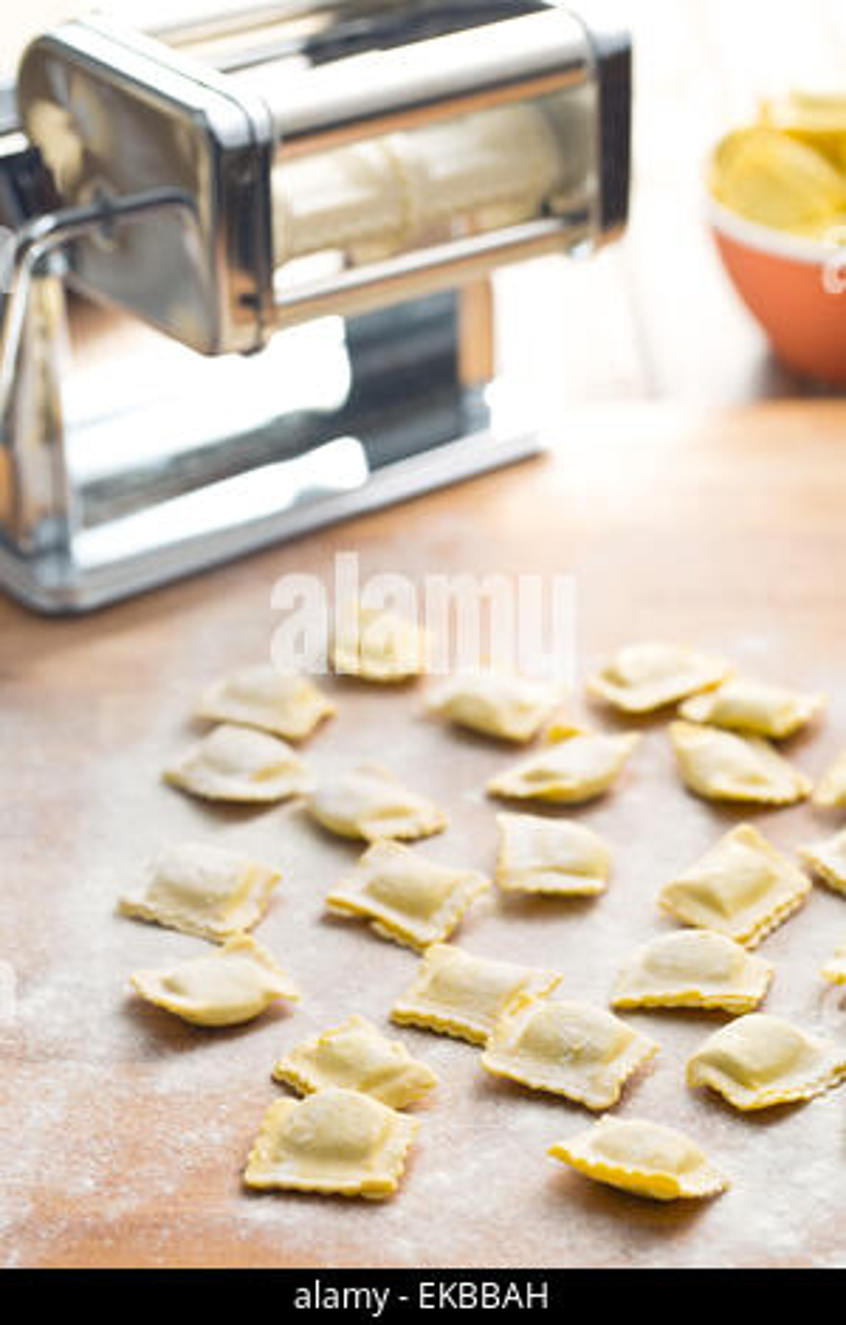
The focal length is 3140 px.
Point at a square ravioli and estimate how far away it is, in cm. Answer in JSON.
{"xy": [641, 1160], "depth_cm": 71.5}
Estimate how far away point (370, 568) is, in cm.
92.7
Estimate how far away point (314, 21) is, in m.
0.912
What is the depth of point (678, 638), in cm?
89.6
